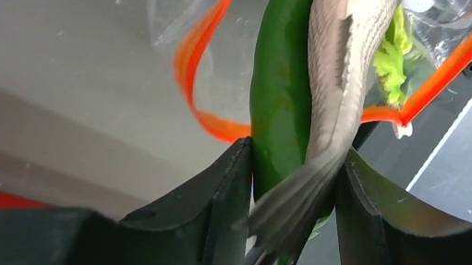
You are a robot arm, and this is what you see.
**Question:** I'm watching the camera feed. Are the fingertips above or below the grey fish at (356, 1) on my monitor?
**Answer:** Below.

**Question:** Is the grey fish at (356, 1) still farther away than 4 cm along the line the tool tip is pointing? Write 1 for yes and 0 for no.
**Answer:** 0

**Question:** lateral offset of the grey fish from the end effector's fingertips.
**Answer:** Right by 2.1 cm.

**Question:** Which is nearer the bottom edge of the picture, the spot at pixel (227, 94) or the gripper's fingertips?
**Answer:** The gripper's fingertips.

